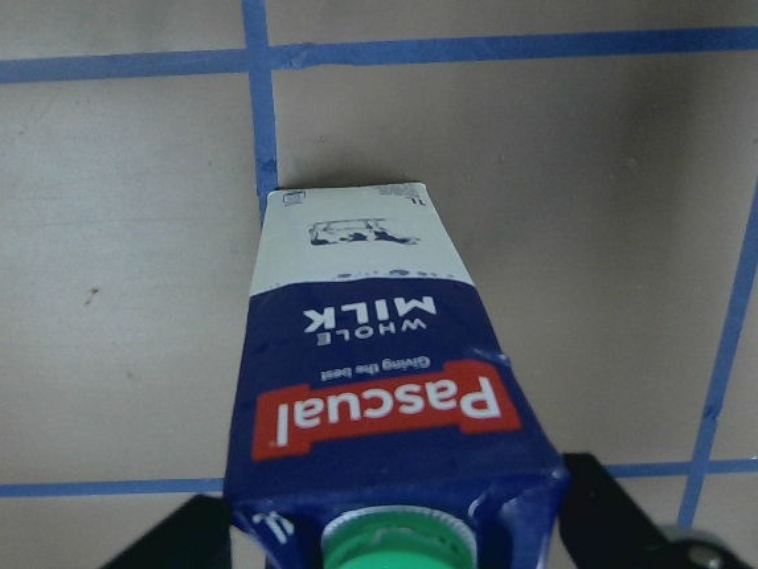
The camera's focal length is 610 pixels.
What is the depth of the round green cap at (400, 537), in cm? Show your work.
Actual span ≈ 2.9 cm
Edge pixels: (323, 537), (474, 537)
Span in pixels = 474 − 323 = 151 px
Depth = focal length × actual span ÷ span in pixels = 610 × 2.9 ÷ 151 = 11.7 cm
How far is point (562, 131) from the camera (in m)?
0.283
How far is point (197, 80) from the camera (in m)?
0.273
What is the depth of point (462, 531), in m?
0.115
